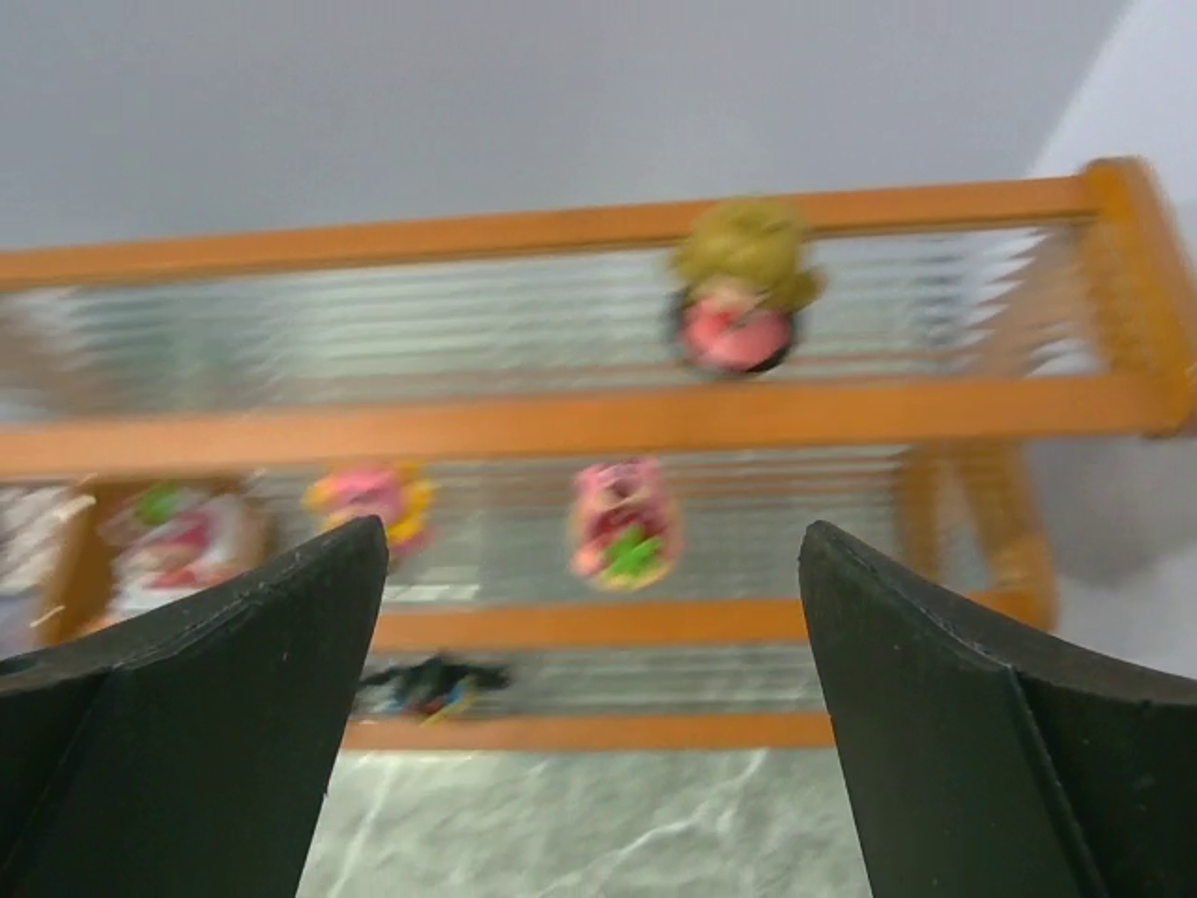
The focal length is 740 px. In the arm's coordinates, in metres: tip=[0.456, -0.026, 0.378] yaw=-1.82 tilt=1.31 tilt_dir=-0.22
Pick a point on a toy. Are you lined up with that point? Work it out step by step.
Toy: pixel (734, 317)
Where the gripper would land, going straight down: (657, 710)
Error right in the picture ≈ 0.037 m
Error up in the picture ≈ 0.089 m
Picture right, in the arm's axes = (cos(yaw), sin(yaw)) = (cos(-1.82), sin(-1.82)) = (-0.247, -0.969)
Picture up, in the arm's axes = (-sin(yaw), cos(yaw)) = (0.969, -0.247)
Move = error right × picture right + error up × picture up = 0.037 × (-0.247, -0.969) + 0.089 × (0.969, -0.247) = (0.077, -0.058) m
Target = tip + move = (0.456, -0.026) + (0.077, -0.058) = (0.533, -0.084) m
Length of the move = √(0.077² + (-0.058)²) = 0.096 m
Lined up (within 0.02 m)? 0.096 ≥ 0.02, so no
